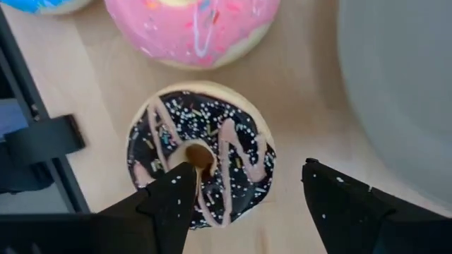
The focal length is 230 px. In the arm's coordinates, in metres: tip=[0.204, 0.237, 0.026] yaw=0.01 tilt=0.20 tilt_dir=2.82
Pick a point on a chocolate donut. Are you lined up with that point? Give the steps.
Chocolate donut: pixel (201, 152)
Spot straight below the gripper: (248, 166)
Offset right in the image ≈ -0.025 m
Offset up in the image ≈ 0.002 m
Image right, in the arm's axes = (cos(yaw), sin(yaw)) = (cos(0.01), sin(0.01)) = (1.000, 0.010)
Image up, in the arm's axes = (-sin(yaw), cos(yaw)) = (-0.010, 1.000)
Move = offset right × image right + offset up × image up = -0.025 × (1.000, 0.010) + 0.002 × (-0.010, 1.000) = (-0.025, 0.002) m
Target = tip + move = (0.204, 0.237) + (-0.025, 0.002) = (0.179, 0.239) m
Length of the move = √((-0.025)² + 0.002²) = 0.025 m
Lined up (within 0.02 m)? 0.025 ≥ 0.02, so no
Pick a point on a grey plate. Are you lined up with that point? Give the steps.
Grey plate: pixel (402, 84)
Spot straight below the gripper: (248, 166)
Offset right in the image ≈ 0.072 m
Offset up in the image ≈ 0.037 m
Image right, in the arm's axes = (cos(yaw), sin(yaw)) = (cos(0.01), sin(0.01)) = (1.000, 0.010)
Image up, in the arm's axes = (-sin(yaw), cos(yaw)) = (-0.010, 1.000)
Move = offset right × image right + offset up × image up = 0.072 × (1.000, 0.010) + 0.037 × (-0.010, 1.000) = (0.072, 0.038) m
Target = tip + move = (0.204, 0.237) + (0.072, 0.038) = (0.276, 0.275) m
Length of the move = √(0.072² + 0.038²) = 0.081 m
Lined up (within 0.02 m)? 0.081 ≥ 0.02, so no
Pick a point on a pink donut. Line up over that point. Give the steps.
Pink donut: pixel (194, 28)
Spot straight below the gripper: (248, 166)
Offset right in the image ≈ -0.024 m
Offset up in the image ≈ 0.061 m
Image right, in the arm's axes = (cos(yaw), sin(yaw)) = (cos(0.01), sin(0.01)) = (1.000, 0.010)
Image up, in the arm's axes = (-sin(yaw), cos(yaw)) = (-0.010, 1.000)
Move = offset right × image right + offset up × image up = -0.024 × (1.000, 0.010) + 0.061 × (-0.010, 1.000) = (-0.025, 0.061) m
Target = tip + move = (0.204, 0.237) + (-0.025, 0.061) = (0.179, 0.298) m
Length of the move = √((-0.025)² + 0.061²) = 0.066 m
Lined up before moving (within 0.02 m)? 0.066 ≥ 0.02, so no
